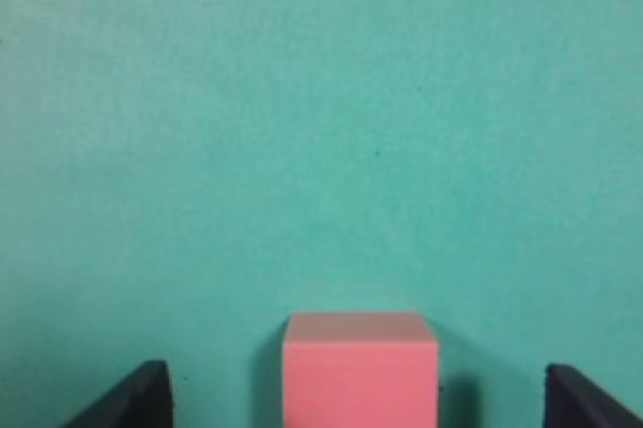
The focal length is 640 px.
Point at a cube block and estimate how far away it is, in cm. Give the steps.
Position in the image: (358, 399)
Endpoints: (283, 401), (438, 401)
Span in pixels = 438 - 283 = 155 px
Real span: about 3.4 cm
Depth = focal length * real span / span in pixels = 640 * 3.4 / 155 = 14.0 cm
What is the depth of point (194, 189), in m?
0.169
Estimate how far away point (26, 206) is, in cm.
16.8
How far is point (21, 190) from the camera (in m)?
0.167
